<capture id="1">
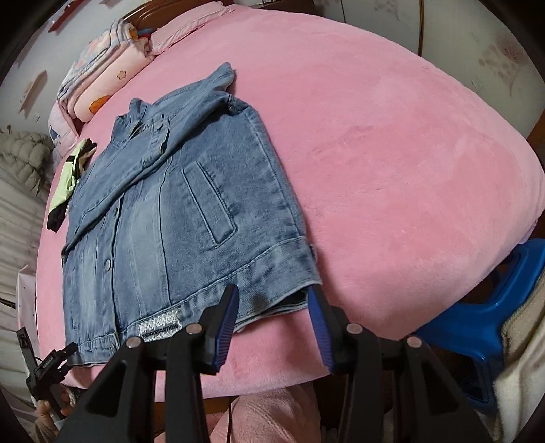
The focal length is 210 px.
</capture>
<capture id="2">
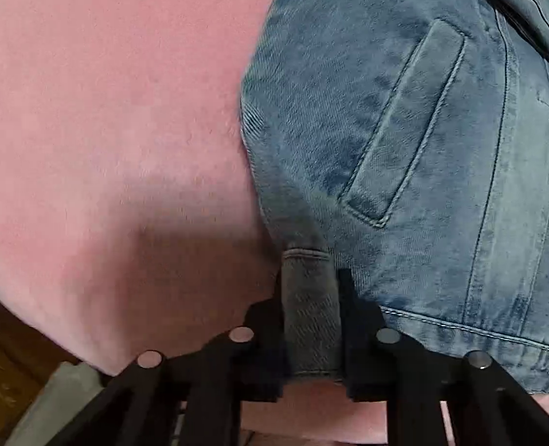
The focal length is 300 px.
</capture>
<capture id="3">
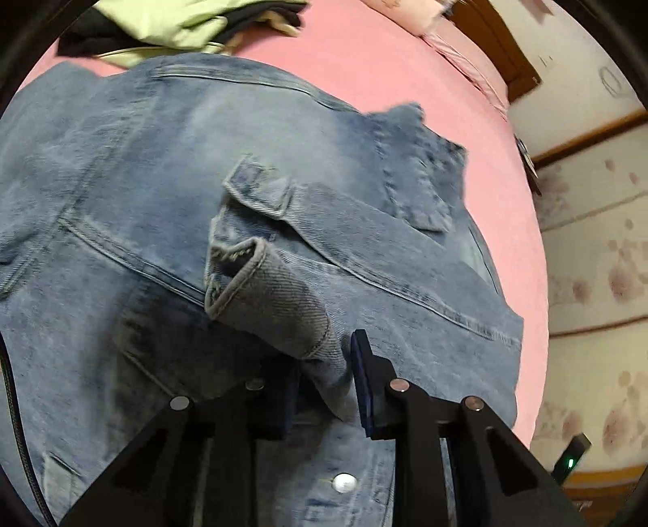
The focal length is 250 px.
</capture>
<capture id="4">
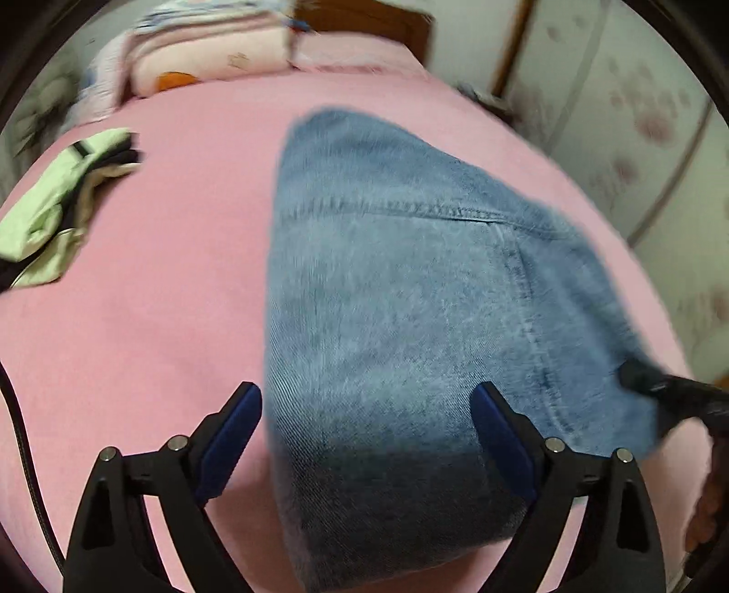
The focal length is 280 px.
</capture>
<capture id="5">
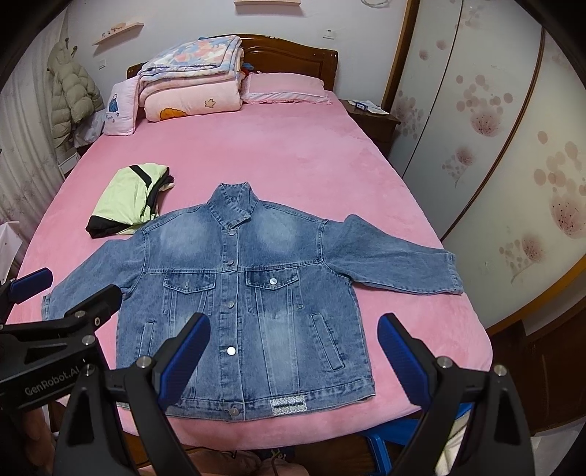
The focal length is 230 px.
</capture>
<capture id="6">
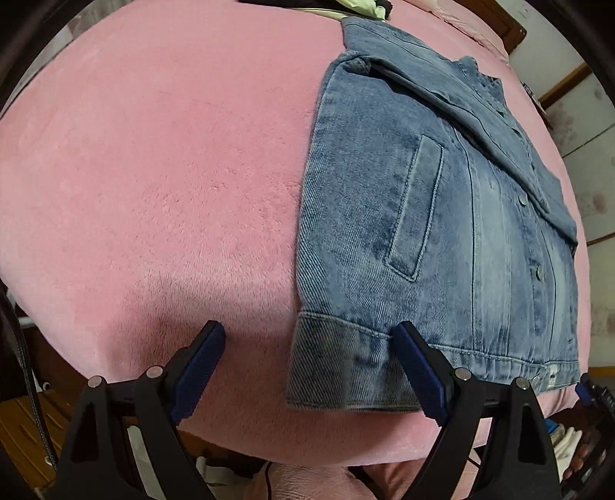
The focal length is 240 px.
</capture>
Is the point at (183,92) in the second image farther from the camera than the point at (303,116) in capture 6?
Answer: no
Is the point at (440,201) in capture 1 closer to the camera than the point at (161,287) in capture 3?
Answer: no
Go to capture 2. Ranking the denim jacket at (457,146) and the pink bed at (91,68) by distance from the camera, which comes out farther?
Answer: the denim jacket
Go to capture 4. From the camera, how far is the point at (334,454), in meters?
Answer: ~0.109 meters
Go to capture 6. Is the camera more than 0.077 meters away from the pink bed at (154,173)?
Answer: yes
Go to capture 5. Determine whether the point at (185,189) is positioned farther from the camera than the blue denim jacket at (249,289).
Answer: yes
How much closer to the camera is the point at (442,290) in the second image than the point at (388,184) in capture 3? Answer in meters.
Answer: 0.066 meters
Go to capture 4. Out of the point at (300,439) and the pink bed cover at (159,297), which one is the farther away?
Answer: the pink bed cover at (159,297)
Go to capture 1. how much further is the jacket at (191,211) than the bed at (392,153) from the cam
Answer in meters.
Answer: ~0.042 meters
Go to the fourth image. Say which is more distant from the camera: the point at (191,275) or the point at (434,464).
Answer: the point at (191,275)
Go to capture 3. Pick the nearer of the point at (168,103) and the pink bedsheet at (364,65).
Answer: the point at (168,103)
